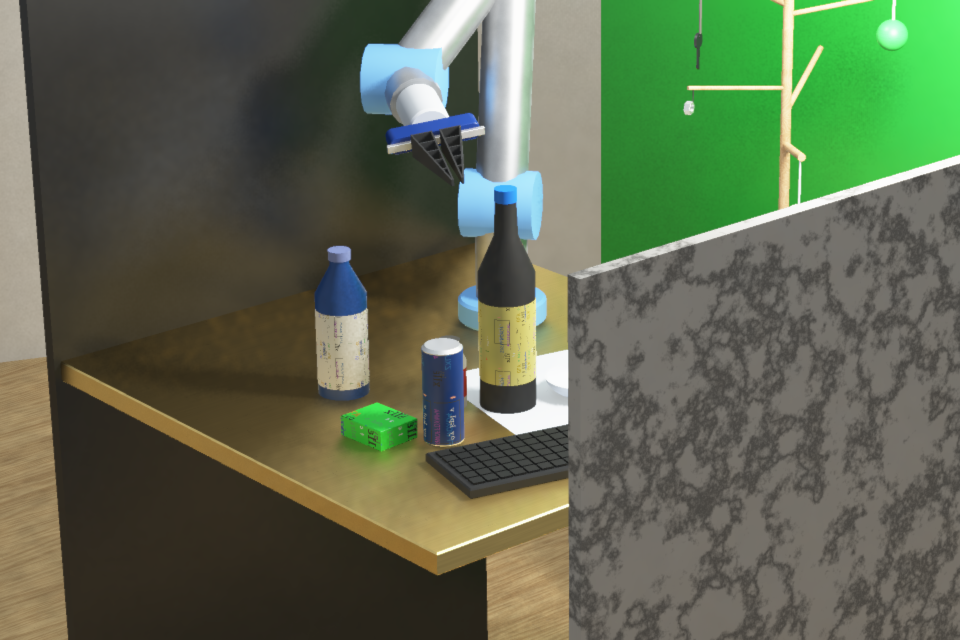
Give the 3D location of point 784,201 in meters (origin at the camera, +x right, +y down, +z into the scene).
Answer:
(0.423, -0.164, 3.785)

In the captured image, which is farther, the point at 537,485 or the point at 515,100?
the point at 515,100

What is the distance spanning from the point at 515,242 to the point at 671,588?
634 mm

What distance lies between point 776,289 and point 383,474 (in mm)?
621

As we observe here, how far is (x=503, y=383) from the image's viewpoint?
3.59 metres

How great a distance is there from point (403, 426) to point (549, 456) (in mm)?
207

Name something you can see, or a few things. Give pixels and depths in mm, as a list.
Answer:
- box (379,426): 3502 mm

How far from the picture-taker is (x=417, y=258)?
419.3 cm

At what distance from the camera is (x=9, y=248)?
5885 mm

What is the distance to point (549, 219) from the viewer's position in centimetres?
625.9

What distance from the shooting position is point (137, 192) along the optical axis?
3821mm

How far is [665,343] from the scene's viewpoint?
117.21 inches

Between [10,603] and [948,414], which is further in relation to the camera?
[10,603]

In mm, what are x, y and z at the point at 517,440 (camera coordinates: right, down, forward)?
(48, 154, 3480)

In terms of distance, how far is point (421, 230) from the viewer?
13.725 feet

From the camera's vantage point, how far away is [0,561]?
16.471 feet

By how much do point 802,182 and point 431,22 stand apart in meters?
0.65

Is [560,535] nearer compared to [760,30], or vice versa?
[760,30]
